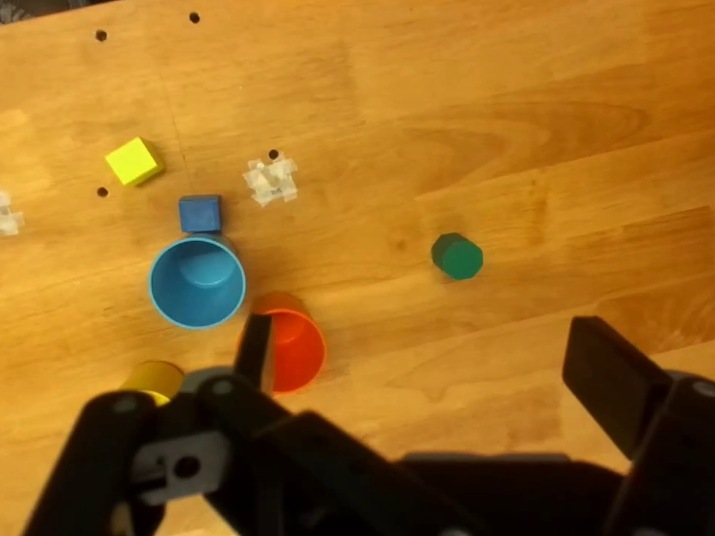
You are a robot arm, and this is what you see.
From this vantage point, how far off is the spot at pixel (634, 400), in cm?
13.2 cm.
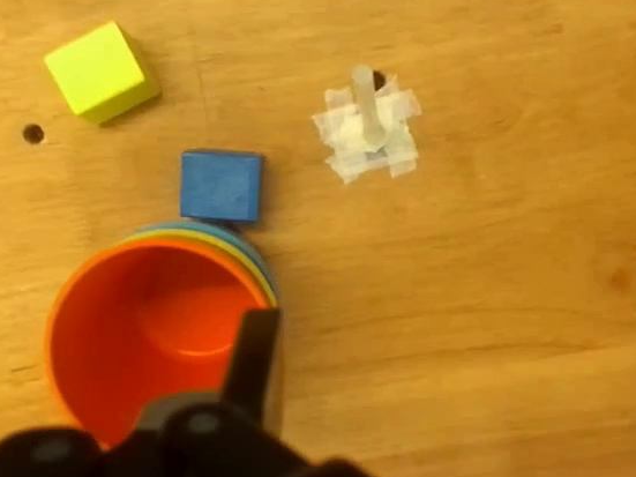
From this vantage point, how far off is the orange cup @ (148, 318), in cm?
38.5 cm.
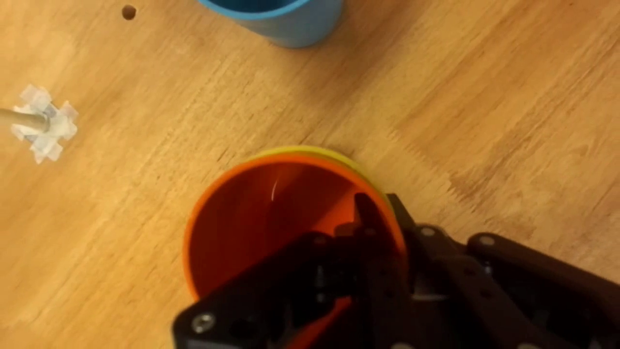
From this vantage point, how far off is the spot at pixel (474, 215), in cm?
21.2 cm.
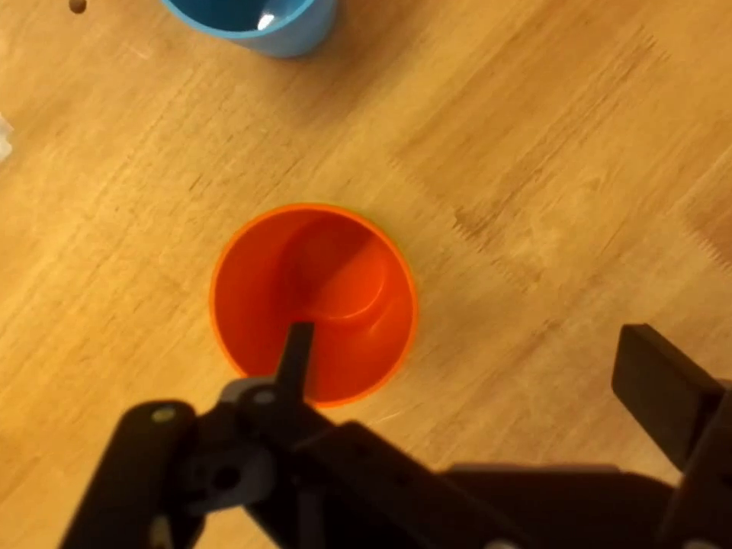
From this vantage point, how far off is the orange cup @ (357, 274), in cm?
29.6 cm.
